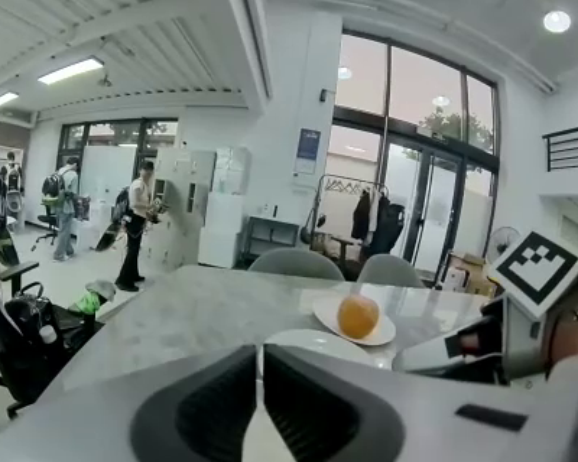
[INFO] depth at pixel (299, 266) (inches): 26
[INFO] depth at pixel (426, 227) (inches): 141
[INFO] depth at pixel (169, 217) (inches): 108
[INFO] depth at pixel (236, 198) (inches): 107
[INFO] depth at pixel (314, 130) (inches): 124
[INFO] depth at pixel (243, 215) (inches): 114
